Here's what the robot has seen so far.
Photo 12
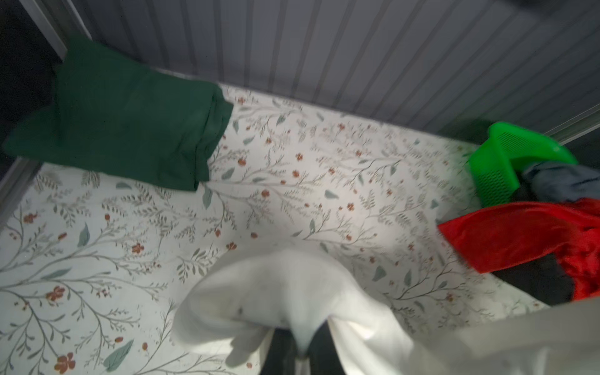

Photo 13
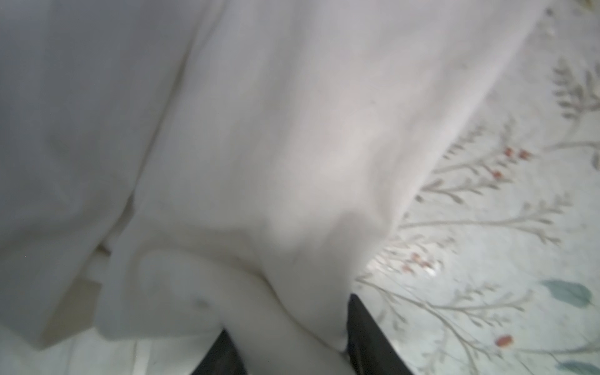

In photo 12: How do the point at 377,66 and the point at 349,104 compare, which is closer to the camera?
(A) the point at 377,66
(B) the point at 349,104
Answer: (A)
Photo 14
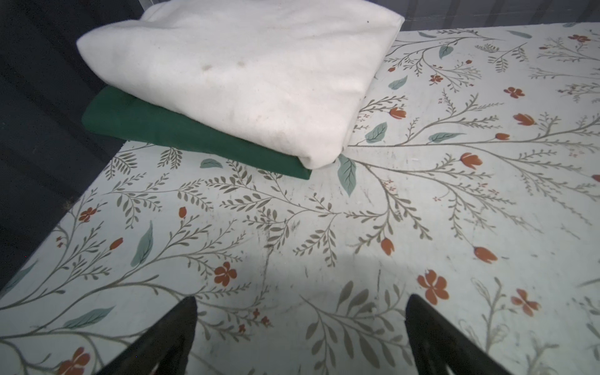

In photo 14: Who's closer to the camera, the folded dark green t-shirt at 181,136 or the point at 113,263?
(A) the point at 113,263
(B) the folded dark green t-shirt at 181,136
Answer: (A)
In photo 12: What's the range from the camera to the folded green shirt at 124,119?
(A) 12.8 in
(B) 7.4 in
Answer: (A)
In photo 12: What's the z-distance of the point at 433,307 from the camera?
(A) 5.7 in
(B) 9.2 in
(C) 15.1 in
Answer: (C)
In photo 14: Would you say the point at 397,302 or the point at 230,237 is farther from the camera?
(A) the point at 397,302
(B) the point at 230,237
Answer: (B)
